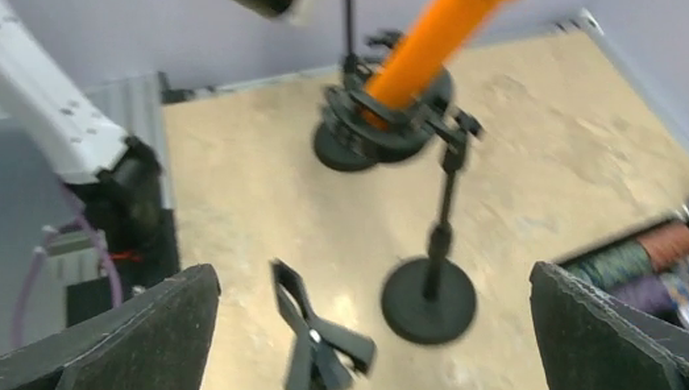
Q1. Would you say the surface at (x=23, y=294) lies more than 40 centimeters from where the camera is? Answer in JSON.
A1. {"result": true}

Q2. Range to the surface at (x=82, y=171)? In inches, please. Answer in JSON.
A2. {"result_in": 22.4}

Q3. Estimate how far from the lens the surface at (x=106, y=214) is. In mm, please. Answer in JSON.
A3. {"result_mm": 609}

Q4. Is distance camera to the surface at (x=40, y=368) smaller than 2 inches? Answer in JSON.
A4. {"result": false}

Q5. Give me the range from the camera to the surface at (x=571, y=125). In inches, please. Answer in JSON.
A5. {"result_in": 32.3}

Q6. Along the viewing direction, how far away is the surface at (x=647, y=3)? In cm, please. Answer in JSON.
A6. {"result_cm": 85.4}

